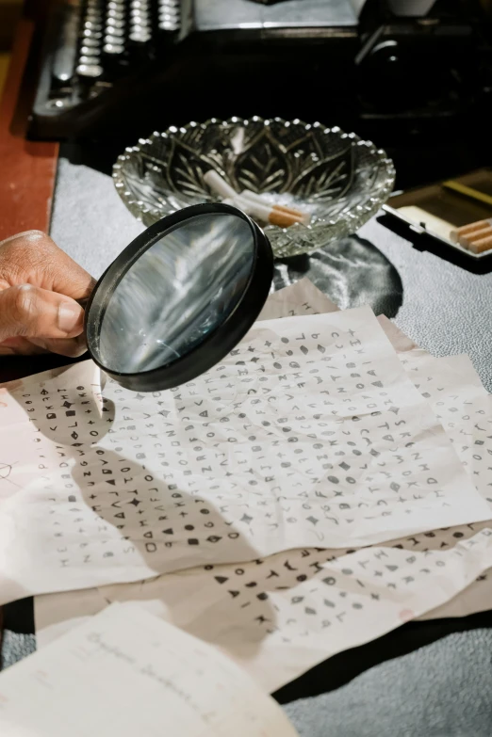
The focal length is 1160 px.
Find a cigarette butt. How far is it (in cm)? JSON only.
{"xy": [265, 213], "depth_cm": 71.3}
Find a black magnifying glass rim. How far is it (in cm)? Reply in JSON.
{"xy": [216, 335], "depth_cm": 51.1}
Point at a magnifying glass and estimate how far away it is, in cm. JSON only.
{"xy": [179, 296], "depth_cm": 56.4}
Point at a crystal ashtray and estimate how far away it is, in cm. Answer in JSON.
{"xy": [262, 169], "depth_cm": 78.4}
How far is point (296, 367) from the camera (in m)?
0.612
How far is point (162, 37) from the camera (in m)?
0.843
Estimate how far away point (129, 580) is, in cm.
50.5
